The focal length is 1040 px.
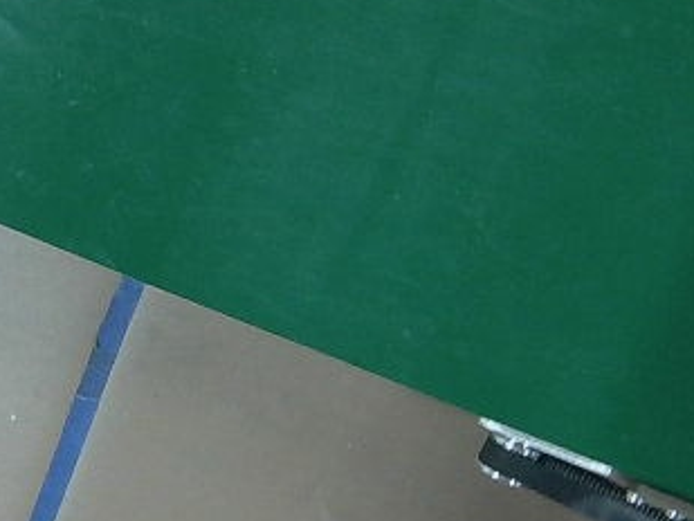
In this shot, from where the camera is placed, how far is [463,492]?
426 millimetres

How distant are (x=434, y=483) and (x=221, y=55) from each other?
0.201 m

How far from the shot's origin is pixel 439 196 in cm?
32.9

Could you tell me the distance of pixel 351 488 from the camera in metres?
0.426

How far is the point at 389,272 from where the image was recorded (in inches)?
13.14

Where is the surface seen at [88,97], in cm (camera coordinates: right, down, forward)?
(-8.1, -5.1, 32.4)

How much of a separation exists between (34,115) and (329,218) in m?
0.099

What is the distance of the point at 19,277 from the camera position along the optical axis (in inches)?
16.07

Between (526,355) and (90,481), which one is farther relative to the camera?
(90,481)

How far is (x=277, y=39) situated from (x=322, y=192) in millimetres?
49

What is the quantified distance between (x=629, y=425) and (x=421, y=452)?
0.339 feet

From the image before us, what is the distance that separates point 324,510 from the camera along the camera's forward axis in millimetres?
428

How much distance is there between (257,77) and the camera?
32.2 cm

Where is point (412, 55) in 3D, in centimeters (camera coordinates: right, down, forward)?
(2.0, -6.3, 32.1)

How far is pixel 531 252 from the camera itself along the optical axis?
333 mm

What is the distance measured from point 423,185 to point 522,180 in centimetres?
3.1

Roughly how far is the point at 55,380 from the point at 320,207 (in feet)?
0.510

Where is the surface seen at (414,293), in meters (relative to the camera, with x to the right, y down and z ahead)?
(0.021, 0.011, 0.335)

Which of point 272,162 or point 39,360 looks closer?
point 272,162

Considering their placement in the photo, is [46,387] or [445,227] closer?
[445,227]

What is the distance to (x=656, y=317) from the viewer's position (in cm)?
33.7
